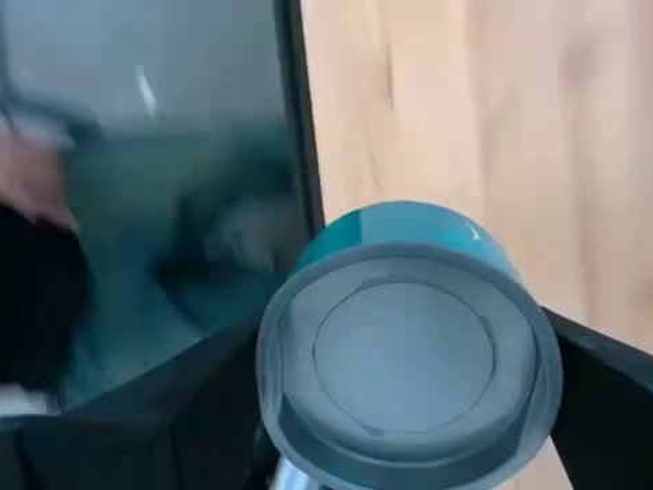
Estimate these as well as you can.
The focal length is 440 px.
How much further away from here is the spot at (644, 113) than the teal can at (406, 357)?
Answer: 102 millimeters
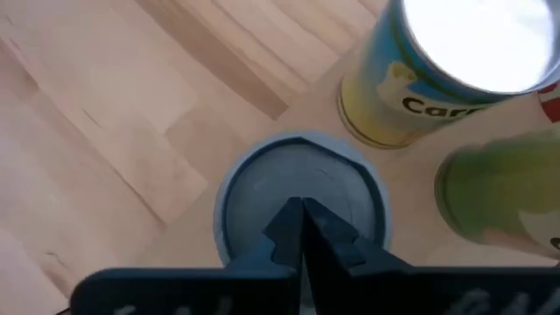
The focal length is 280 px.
How much further away from here is the green can at (499, 192) than the spot at (269, 187)?
Answer: 23 millimeters
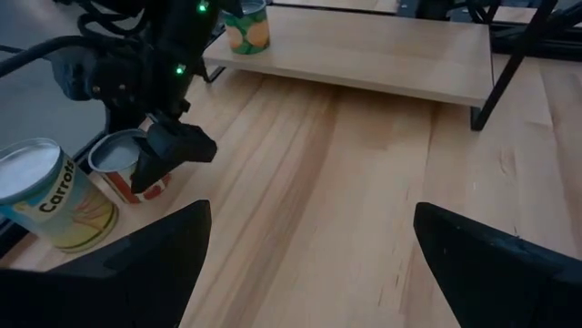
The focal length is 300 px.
How much further away from here is the spot at (404, 47) than the spot at (74, 271)?
Answer: 363 millimeters
